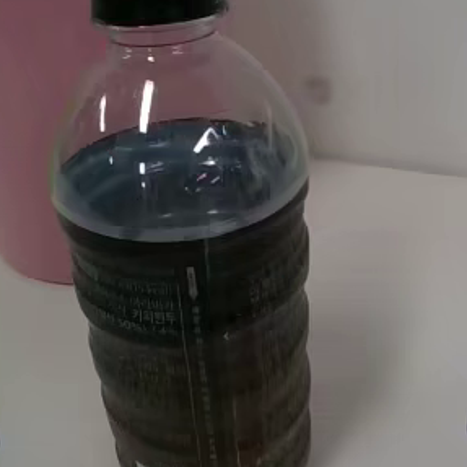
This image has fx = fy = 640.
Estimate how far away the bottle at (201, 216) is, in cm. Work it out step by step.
True size ~ 5.9 cm
Endpoints: (61, 219), (302, 215)
Size in pixels = sqrt((302 - 61)**2 + (219 - 215)**2) = 241 px
Depth = focal length * true size / size in pixels = 640 * 5.9 / 241 = 15.7 cm
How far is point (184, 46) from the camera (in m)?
0.145
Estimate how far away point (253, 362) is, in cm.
17.0
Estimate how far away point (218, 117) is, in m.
0.150
